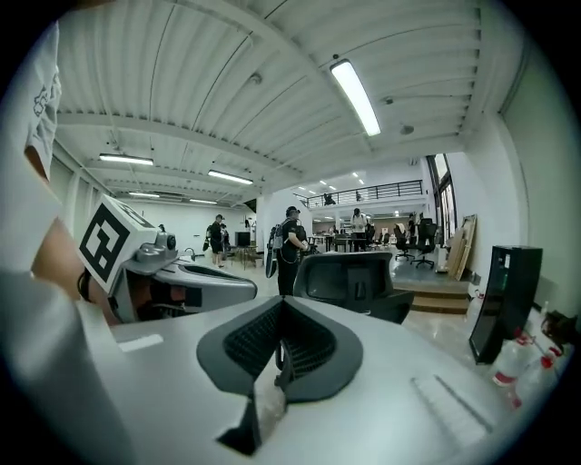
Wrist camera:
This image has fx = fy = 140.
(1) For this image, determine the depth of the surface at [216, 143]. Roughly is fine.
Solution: around 2.1 m
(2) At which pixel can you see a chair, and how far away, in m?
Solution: [350, 276], 0.3 m
